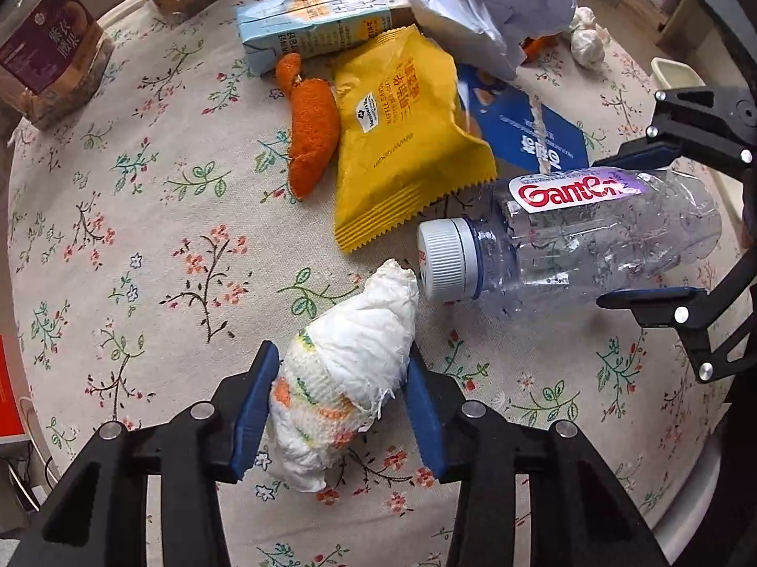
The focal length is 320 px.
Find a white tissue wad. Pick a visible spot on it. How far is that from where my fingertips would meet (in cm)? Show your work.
Where the fingertips would meet: pixel (337, 354), depth: about 13.1 cm
White tissue wad: pixel (343, 366), depth: about 9.5 cm
Ahead = object depth - fingertip depth = 9.5 - 13.1 = -3.6 cm
Right of the fingertips: about 0.2 cm
Down from the fingertips: about -0.6 cm
Distance = sqrt(ahead^2 + right^2 + down^2) = sqrt((-3.6)^2 + 0.2^2 + (-0.6)^2) = 3.7 cm
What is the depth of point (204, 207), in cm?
15.7
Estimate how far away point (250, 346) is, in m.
0.140
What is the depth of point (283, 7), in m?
0.150
